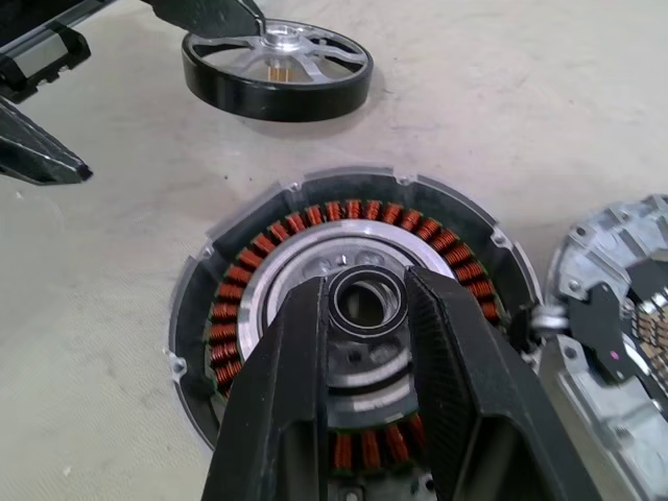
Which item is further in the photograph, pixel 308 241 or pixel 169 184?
pixel 169 184

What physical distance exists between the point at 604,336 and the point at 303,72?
0.504ft

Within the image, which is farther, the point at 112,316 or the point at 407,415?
the point at 112,316

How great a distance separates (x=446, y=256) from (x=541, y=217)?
5.4 cm

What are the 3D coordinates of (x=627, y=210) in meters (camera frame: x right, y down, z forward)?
(0.086, -0.011, 0.118)

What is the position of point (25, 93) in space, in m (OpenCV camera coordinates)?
(-0.106, -0.054, 0.141)

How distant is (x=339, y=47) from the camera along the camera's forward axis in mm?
211

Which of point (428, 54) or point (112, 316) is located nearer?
point (112, 316)

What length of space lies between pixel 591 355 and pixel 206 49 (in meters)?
0.175

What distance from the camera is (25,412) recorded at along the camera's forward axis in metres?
0.122

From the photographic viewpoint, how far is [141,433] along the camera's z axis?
0.118m

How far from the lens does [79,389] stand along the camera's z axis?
12.6 cm

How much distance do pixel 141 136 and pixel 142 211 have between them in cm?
4.9

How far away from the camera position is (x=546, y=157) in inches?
6.52

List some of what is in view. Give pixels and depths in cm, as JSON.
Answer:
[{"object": "spoked rotor", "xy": [276, 67], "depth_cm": 18.2}]

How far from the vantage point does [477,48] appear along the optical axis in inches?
8.62

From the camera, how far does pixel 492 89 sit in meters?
0.197

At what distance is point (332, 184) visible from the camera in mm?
134
